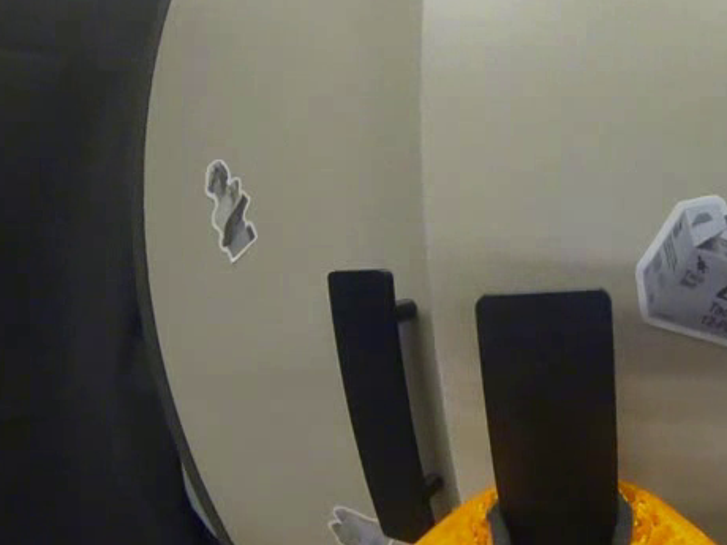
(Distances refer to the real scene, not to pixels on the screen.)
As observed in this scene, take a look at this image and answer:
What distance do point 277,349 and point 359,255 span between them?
0.073 meters

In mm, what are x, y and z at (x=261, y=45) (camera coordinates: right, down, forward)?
(-58, -118, 222)

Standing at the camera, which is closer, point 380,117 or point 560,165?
point 560,165

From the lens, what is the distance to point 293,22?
211 mm

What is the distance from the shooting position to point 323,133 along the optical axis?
0.207 metres

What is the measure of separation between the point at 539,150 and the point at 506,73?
3.1 cm

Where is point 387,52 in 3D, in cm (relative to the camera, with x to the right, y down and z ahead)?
(0.3, -9.5, 18.5)

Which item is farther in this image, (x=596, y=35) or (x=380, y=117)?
(x=380, y=117)

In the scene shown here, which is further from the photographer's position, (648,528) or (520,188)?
(520,188)

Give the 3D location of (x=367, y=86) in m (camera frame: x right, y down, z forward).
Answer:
(-0.003, -0.082, 0.192)

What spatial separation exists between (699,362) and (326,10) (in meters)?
0.214

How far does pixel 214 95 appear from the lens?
0.797ft

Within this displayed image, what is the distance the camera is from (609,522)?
0.338ft

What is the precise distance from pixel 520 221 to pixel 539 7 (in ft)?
0.263

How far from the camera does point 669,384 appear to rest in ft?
0.418

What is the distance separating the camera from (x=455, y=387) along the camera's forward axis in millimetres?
162

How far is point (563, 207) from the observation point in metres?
0.139

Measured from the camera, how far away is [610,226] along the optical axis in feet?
0.433

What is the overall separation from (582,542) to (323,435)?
0.147 meters

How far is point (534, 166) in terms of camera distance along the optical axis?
0.464 ft

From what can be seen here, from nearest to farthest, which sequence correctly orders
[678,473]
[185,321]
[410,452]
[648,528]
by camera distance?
[648,528] → [678,473] → [410,452] → [185,321]

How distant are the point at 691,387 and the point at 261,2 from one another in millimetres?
262

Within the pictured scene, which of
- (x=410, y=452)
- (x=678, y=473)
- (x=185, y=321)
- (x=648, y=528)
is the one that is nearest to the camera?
(x=648, y=528)
